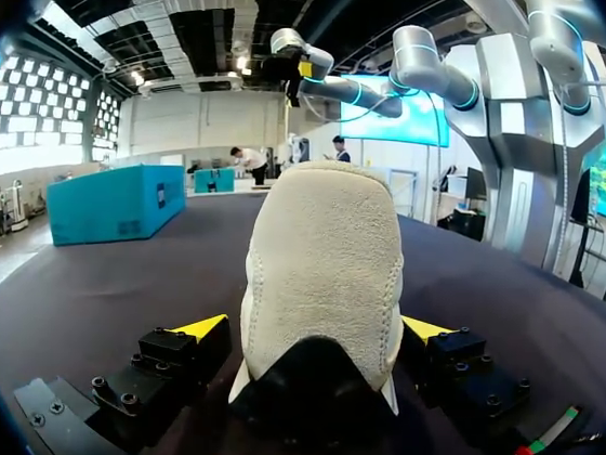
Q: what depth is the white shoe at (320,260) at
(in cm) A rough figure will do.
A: Maybe 6 cm.
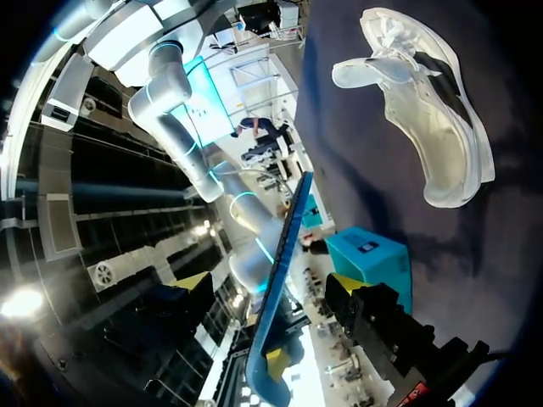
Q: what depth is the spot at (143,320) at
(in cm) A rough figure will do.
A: Maybe 5 cm.
